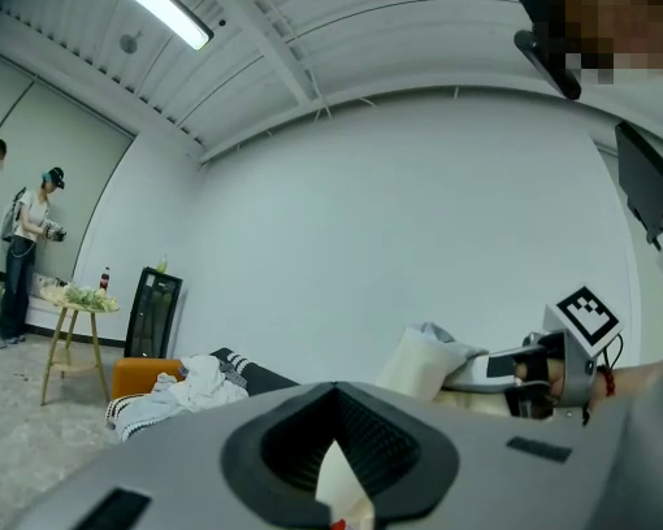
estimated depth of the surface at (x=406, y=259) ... 82 centimeters
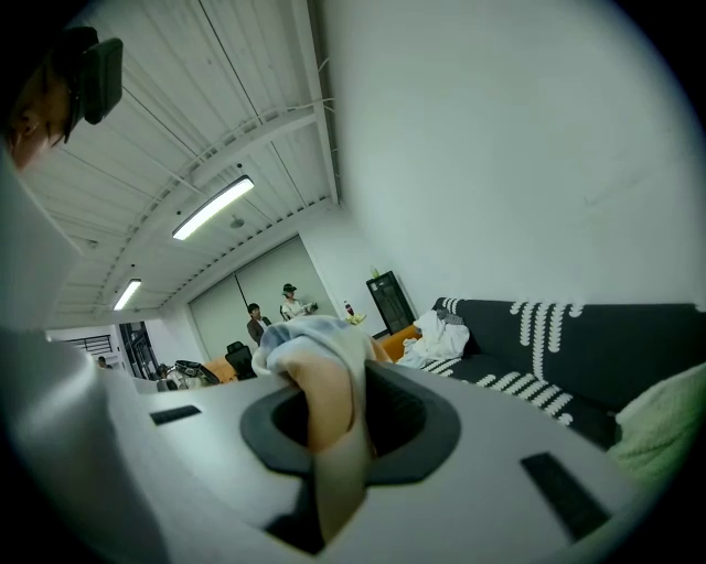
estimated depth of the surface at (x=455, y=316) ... 85 centimeters
